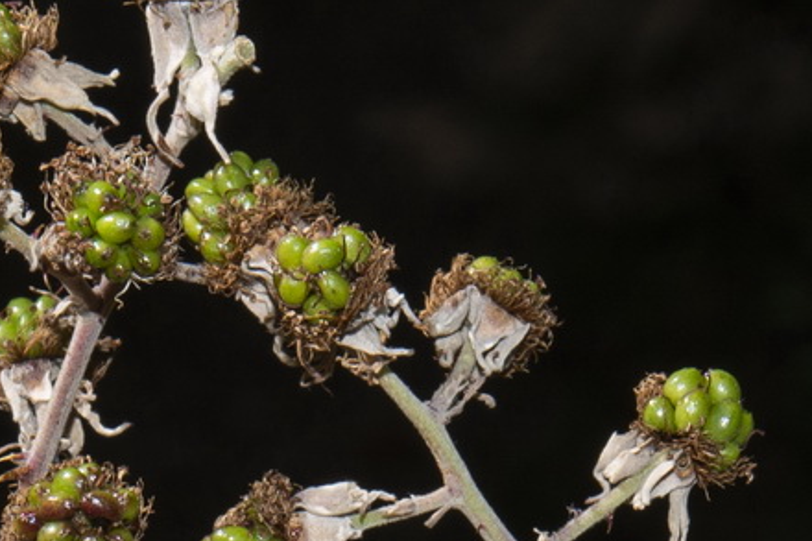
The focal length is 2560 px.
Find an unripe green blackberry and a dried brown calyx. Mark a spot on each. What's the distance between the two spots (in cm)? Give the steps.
Unripe green blackberry: at (74, 530), depth ≈ 17.5 cm
Dried brown calyx: at (484, 324), depth ≈ 18.7 cm
Offset across the image ≈ 3.3 cm
Depth offset = 18.7 − 17.5 = 1.2 cm
Total distance = √(offset across the image² + depth offset²) = √(3.3² + 1.2²) = 3.5 cm
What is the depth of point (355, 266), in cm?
17.6
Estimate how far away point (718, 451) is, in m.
0.182
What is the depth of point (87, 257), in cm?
17.5
